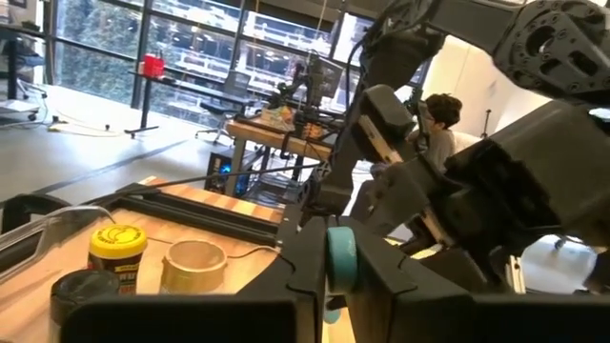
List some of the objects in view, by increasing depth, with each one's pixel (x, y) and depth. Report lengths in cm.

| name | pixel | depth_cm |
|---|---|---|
| black lid jar | [72, 291] | 22.9 |
| yellow lid jar | [119, 250] | 28.9 |
| tan tape roll | [190, 267] | 28.9 |
| wooden workbench | [24, 299] | 33.5 |
| wooden workbench | [242, 132] | 181.2 |
| red box | [152, 67] | 365.6 |
| black desk | [224, 96] | 391.4 |
| black office chair | [236, 82] | 394.3 |

